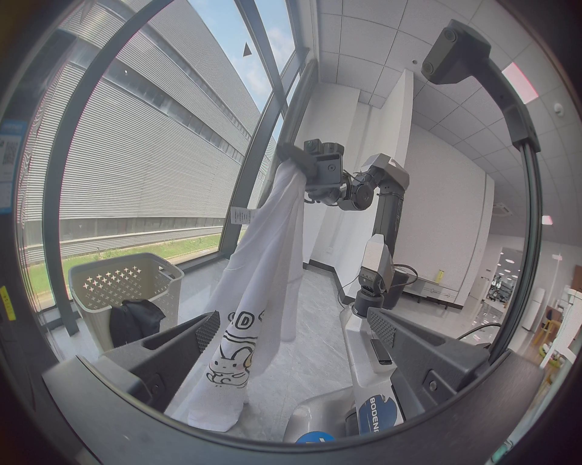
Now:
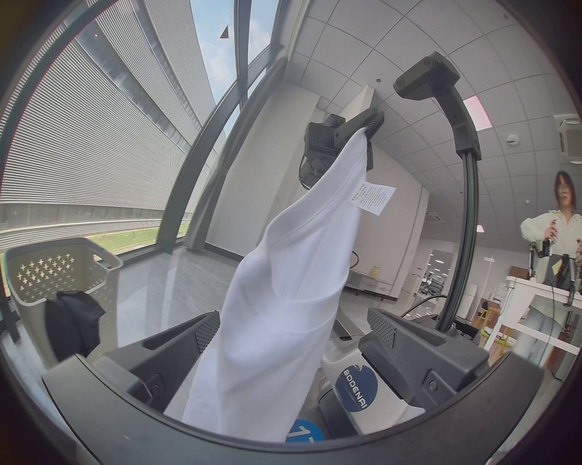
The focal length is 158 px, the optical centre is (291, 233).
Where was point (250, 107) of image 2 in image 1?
[293, 113]
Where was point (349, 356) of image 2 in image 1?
[380, 384]
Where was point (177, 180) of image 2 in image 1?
[233, 193]
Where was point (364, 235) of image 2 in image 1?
[427, 234]
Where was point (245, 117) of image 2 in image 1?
[290, 123]
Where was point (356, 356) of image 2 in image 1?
[386, 386]
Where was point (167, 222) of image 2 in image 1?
[228, 230]
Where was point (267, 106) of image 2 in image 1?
[309, 110]
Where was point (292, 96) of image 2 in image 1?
[331, 95]
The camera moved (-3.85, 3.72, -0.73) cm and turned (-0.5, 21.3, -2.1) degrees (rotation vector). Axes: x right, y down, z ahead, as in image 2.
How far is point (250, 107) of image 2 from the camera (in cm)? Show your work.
Same point in image 1: (293, 113)
Lens distortion: too large to triangulate
Depth by eye ≈ 142.6 cm
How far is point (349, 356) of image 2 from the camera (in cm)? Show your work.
Same point in image 1: (380, 384)
Lens distortion: too large to triangulate
Depth by eye ≈ 22.2 cm
